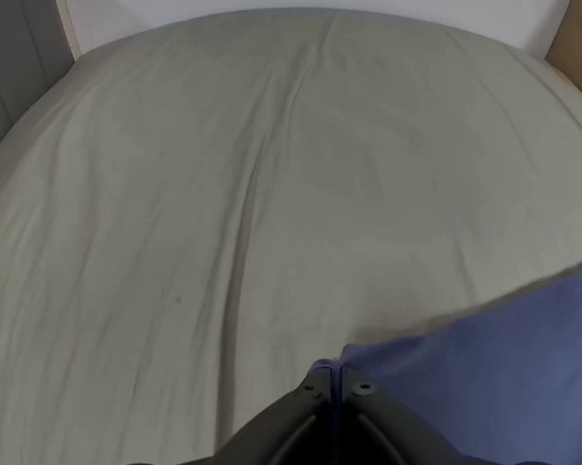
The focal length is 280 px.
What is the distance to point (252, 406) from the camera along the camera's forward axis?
12.5 cm

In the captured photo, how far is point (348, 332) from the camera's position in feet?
0.473

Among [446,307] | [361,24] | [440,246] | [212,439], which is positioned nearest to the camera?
[212,439]

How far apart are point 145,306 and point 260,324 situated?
0.074m

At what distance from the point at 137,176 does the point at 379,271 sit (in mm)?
209

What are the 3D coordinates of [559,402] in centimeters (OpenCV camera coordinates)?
(16.5, 10.6, 9.9)

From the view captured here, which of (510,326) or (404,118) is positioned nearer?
(510,326)

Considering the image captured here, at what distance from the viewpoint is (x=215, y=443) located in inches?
4.48

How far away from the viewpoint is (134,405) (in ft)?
0.408

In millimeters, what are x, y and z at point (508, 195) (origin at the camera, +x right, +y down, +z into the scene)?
(188, -37, 198)

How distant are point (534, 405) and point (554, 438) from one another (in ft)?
0.101

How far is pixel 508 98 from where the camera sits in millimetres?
318

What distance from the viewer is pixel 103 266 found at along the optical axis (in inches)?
6.89

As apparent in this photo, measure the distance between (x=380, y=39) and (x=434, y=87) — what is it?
196 mm

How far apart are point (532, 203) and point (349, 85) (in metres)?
0.232

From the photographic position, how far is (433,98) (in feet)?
0.949

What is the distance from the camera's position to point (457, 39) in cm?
49.4

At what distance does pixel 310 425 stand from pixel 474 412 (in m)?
0.107

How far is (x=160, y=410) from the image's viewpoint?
123 mm

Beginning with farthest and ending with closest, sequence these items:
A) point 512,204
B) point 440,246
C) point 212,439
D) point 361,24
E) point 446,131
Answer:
point 361,24
point 446,131
point 512,204
point 440,246
point 212,439

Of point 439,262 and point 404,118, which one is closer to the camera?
point 439,262

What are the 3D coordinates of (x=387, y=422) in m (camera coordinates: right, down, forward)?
(0.025, 0.052, 0.063)

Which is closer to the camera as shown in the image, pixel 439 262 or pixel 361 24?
pixel 439 262
